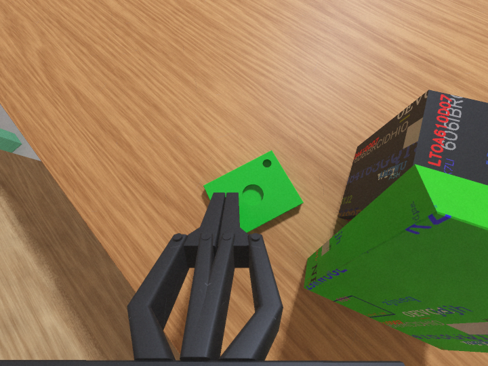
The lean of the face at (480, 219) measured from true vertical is 60 deg.
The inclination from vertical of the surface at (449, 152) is 90 deg.
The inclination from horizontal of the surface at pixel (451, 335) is 60 deg.
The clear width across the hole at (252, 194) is 2 cm.
